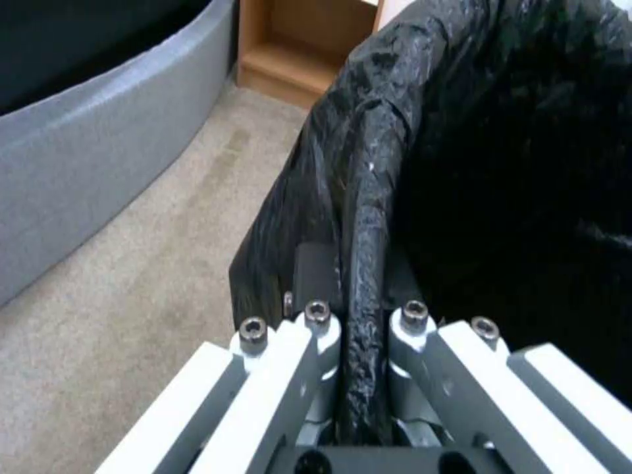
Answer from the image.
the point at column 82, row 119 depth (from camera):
48.4 centimetres
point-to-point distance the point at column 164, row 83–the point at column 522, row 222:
64.8 centimetres
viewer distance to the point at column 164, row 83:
63.3 centimetres
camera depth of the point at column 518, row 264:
20.5 centimetres
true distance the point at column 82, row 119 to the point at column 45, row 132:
5.6 centimetres
